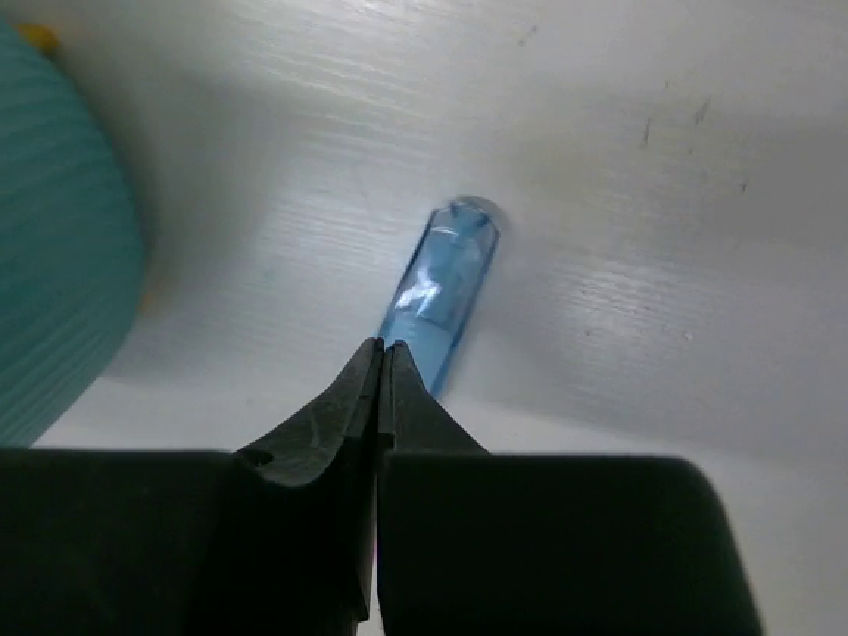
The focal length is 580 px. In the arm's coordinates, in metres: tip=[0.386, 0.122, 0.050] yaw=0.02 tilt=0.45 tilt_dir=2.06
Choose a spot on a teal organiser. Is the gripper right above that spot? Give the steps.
Teal organiser: pixel (33, 242)
Going straight down, the gripper lands at: (409, 297)
Error right in the image ~ -0.078 m
Error up in the image ~ 0.033 m
Image right, in the arm's axes = (cos(yaw), sin(yaw)) = (cos(0.02), sin(0.02)) = (1.000, 0.020)
Image up, in the arm's axes = (-sin(yaw), cos(yaw)) = (-0.020, 1.000)
Move = error right * image right + error up * image up = -0.078 * (1.000, 0.020) + 0.033 * (-0.020, 1.000) = (-0.079, 0.031) m
Goal = tip + move = (0.386, 0.122) + (-0.079, 0.031) = (0.307, 0.153) m
Distance to move = sqrt((-0.079)**2 + 0.031**2) = 0.085 m
Lined up (within 0.02 m)? 0.085 >= 0.02, so no
